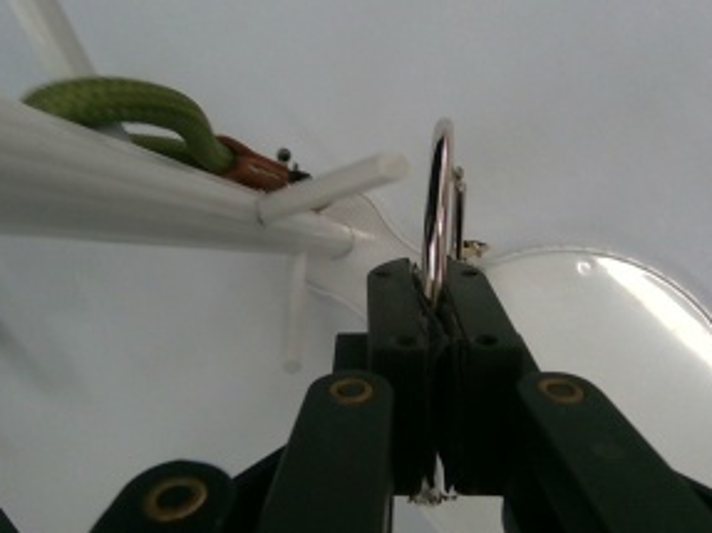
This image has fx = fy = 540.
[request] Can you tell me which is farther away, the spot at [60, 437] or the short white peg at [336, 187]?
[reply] The spot at [60, 437]
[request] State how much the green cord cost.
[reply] The photo doesn't show what the green cord cost, so I can't tell.
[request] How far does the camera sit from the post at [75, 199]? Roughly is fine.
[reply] Approx. 90 millimetres
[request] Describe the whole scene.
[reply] A black gripper with brass-coloured rings at its joints holds a shiny metal loop in front of a pale background. To the left, a white post with short pegs has a green woven cord with a reddish-brown end looped over it. On the right is a pale, rounded surface with a bright reflection.
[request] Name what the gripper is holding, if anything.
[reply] The gripper is holding a shiny silver metal loop between its black jaws.
